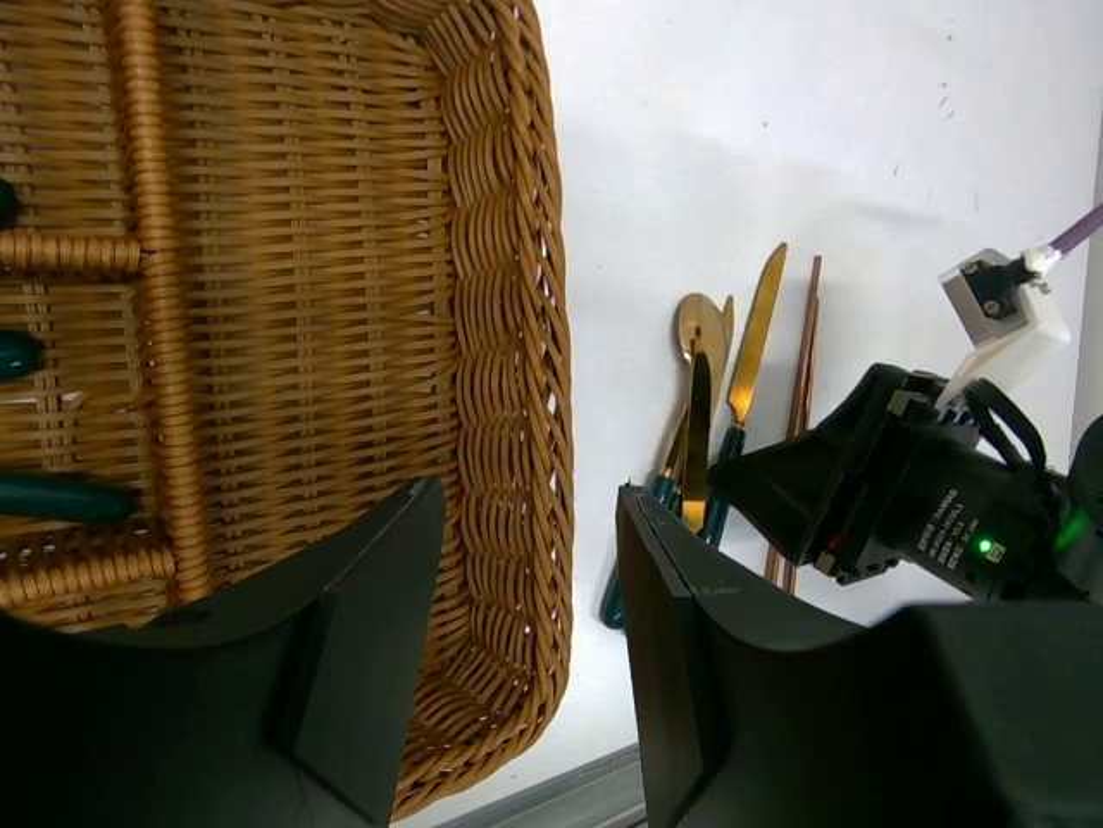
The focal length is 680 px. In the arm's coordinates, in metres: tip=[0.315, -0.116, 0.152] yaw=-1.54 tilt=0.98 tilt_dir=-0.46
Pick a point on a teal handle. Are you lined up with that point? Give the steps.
Teal handle: pixel (28, 495)
Spot straight below the gripper: (338, 445)
Error right in the image ≈ -0.095 m
Error up in the image ≈ -0.008 m
Image right, in the arm's axes = (cos(yaw), sin(yaw)) = (cos(-1.54), sin(-1.54)) = (0.031, -1.000)
Image up, in the arm's axes = (-sin(yaw), cos(yaw)) = (1.000, 0.031)
Move = error right * image right + error up * image up = -0.095 * (0.031, -1.000) + (-0.008) * (1.000, 0.031) = (-0.011, 0.095) m
Target = tip + move = (0.315, -0.116) + (-0.011, 0.095) = (0.304, -0.021) m
Distance to move = sqrt((-0.011)^2 + 0.095^2) = 0.096 m
Lined up (within 0.02 m)? 0.096 >= 0.02, so no
